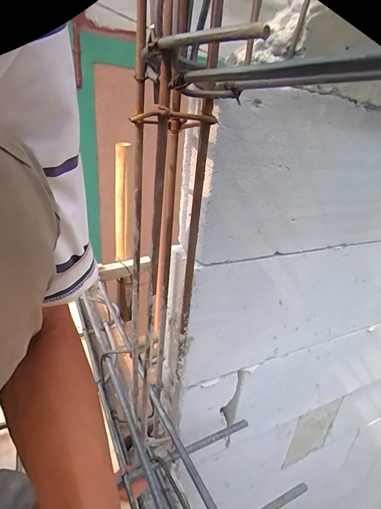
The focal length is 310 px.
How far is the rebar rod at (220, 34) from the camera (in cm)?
19.2
